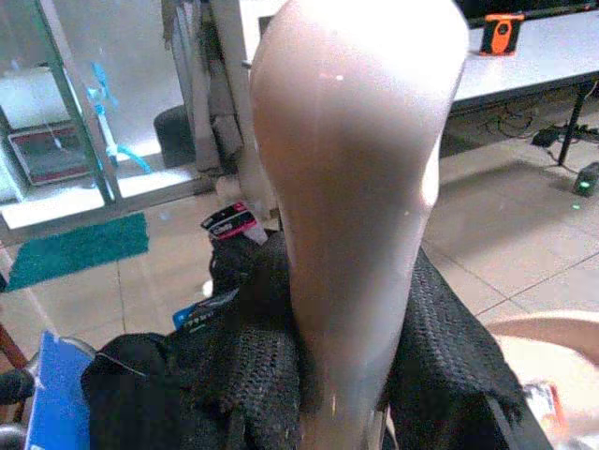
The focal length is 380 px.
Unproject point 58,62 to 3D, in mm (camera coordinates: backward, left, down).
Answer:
(-1399, 902, -612)

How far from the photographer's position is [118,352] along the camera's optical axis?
62.4cm

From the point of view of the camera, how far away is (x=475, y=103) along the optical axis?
1.961ft

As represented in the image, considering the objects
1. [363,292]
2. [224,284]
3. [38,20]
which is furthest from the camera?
[38,20]

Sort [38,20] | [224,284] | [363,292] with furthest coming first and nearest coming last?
1. [38,20]
2. [224,284]
3. [363,292]

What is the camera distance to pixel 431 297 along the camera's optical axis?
69mm

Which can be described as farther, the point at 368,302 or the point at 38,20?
the point at 38,20

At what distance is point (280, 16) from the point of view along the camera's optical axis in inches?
2.72

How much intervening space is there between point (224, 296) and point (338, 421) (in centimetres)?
80.8

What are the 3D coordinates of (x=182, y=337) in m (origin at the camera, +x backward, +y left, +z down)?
(-0.773, 0.242, 0.222)

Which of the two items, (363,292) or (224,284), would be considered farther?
(224,284)

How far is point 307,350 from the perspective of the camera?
6.4cm

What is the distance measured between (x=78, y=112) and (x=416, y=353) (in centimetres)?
175.7

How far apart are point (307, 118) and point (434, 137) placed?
0.071ft

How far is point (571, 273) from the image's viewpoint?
1148 mm

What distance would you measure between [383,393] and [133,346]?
2.178ft

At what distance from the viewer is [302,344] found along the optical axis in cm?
6.4

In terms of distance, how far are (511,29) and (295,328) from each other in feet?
3.28

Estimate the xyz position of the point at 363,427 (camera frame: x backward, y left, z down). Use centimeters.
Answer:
(-7.5, -1.2, 3.9)

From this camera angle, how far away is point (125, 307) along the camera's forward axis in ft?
3.89

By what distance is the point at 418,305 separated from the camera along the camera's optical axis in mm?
68

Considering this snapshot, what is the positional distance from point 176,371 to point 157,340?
0.07 meters

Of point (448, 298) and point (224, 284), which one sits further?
point (224, 284)
